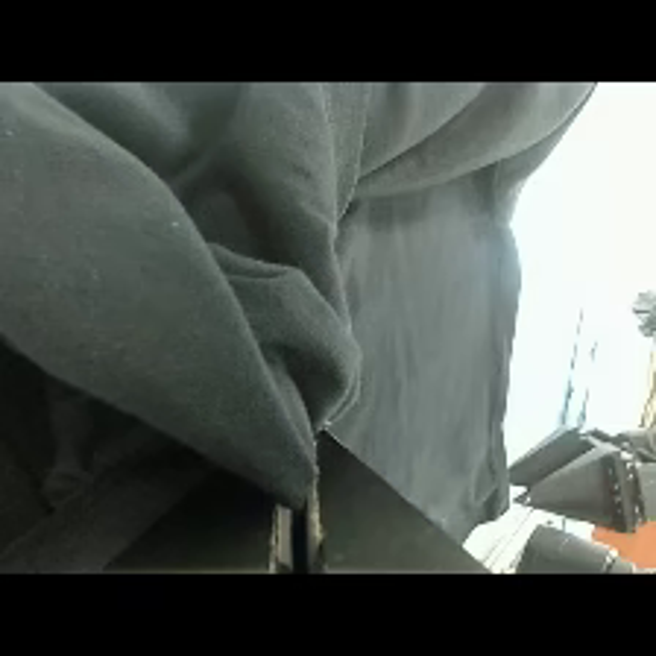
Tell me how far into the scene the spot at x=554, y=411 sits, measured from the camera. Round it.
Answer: 0.69 m
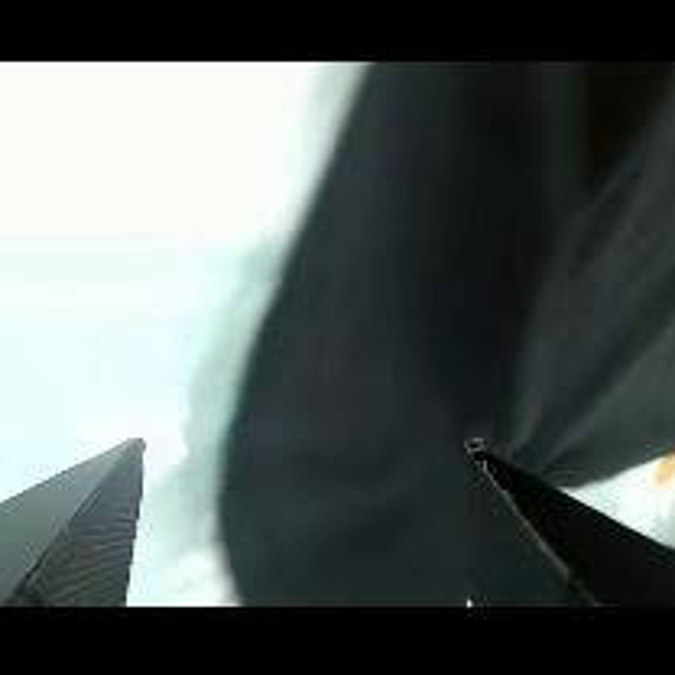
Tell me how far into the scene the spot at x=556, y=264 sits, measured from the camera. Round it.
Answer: 0.33 m
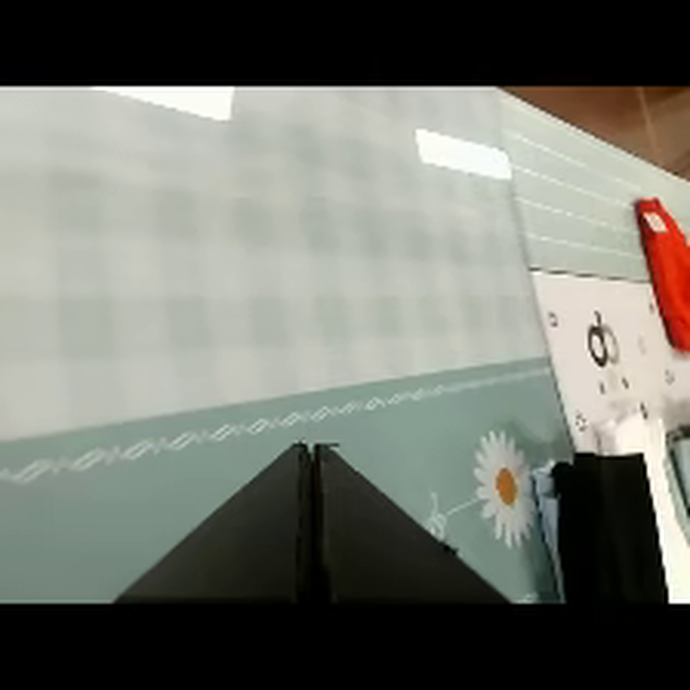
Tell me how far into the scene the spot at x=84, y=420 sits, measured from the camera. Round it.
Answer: 0.44 m
